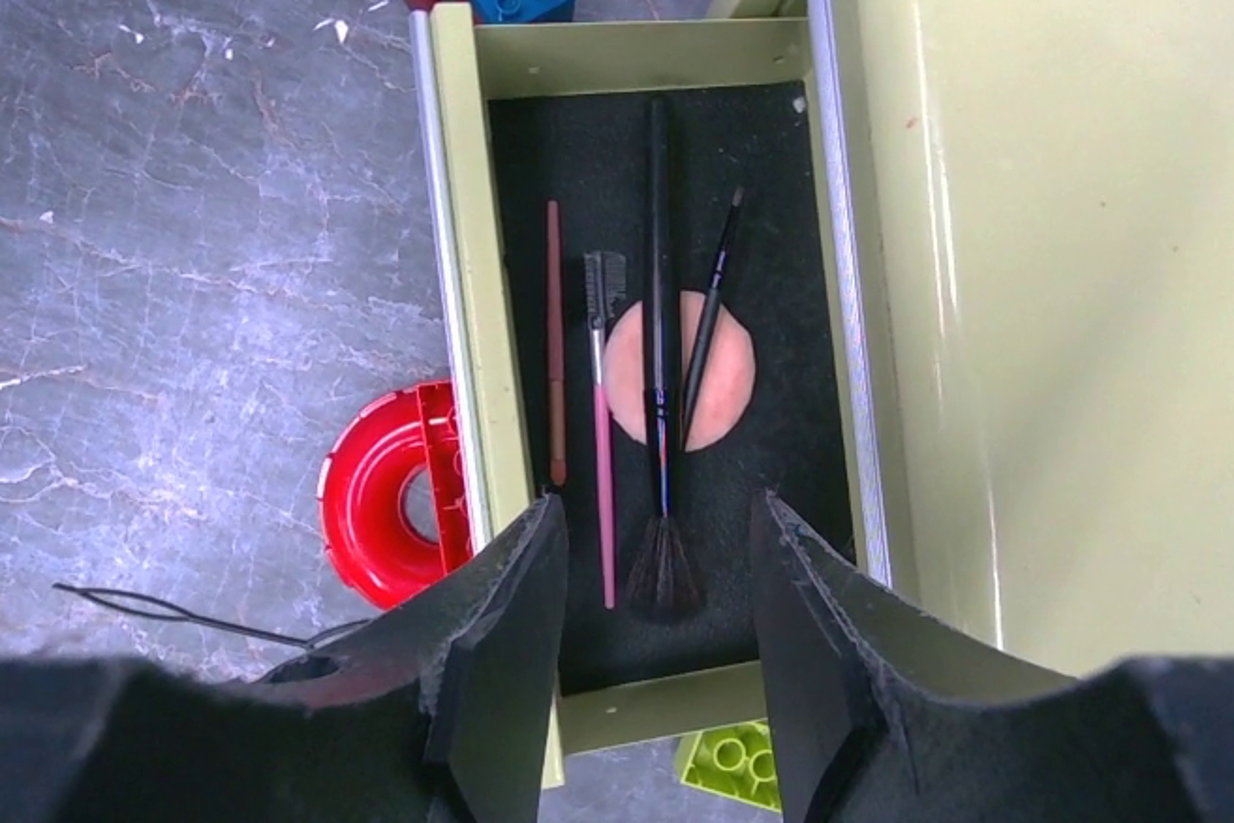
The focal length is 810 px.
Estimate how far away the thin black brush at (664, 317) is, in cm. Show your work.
Actual size ~ 20.1 cm
Endpoints: (664, 98), (664, 621)
Size in pixels = 621 - 98 = 523 px
Distance = focal length * actual size / size in pixels = 810 * 20.1 / 523 = 31.1 cm
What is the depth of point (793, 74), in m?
0.314
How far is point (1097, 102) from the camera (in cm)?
16.3
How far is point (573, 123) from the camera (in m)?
0.307
